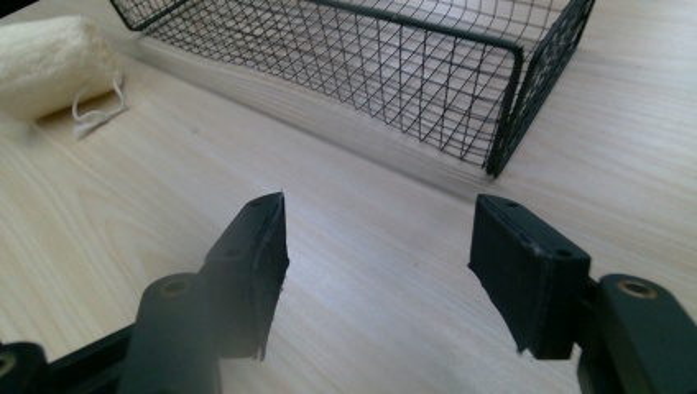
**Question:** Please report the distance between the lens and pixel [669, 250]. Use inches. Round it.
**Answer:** 6 inches

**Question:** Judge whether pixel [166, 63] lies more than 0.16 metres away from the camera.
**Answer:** yes

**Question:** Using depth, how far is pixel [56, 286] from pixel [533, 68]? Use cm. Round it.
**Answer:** 25 centimetres

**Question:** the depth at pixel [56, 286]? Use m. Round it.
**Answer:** 0.19 metres

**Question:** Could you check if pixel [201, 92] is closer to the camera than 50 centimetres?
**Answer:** yes

